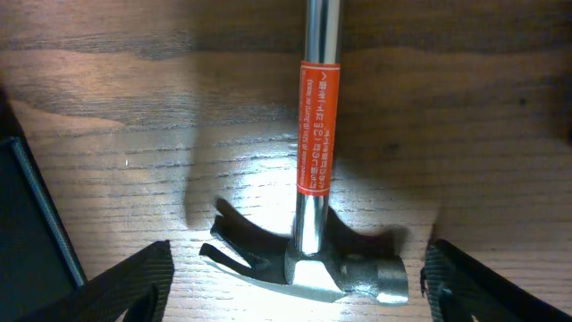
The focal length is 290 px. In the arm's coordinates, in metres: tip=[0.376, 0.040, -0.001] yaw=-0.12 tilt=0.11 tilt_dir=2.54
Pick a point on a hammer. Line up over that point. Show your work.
Hammer: pixel (312, 268)
Going straight down, the gripper lands at: (282, 266)
Error right in the picture: about 0.010 m
Error up in the picture: about 0.002 m
Picture right, in the arm's axes = (cos(yaw), sin(yaw)) = (cos(-0.12), sin(-0.12)) = (0.993, -0.120)
Picture up, in the arm's axes = (-sin(yaw), cos(yaw)) = (0.120, 0.993)
Move = error right * picture right + error up * picture up = 0.010 * (0.993, -0.120) + 0.002 * (0.120, 0.993) = (0.010, 0.001) m
New position = tip + move = (0.376, 0.040) + (0.010, 0.001) = (0.386, 0.041) m
Length of the move = sqrt(0.010^2 + 0.001^2) = 0.010 m
Lined up before moving (within 0.02 m)? 0.010 < 0.02, so yes
